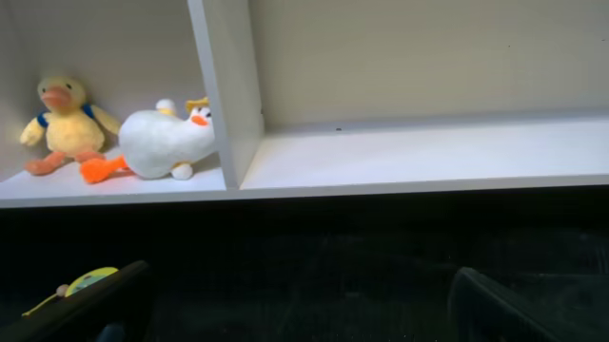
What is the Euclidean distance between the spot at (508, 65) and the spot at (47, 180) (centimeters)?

61.4 centimeters

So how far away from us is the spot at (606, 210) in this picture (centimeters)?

37.5 centimeters

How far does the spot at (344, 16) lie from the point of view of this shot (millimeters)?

405 millimeters

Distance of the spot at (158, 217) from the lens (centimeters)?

45.1 centimeters

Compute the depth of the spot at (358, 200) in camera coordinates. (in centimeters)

44.2 centimeters

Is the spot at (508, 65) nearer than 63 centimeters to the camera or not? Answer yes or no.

yes

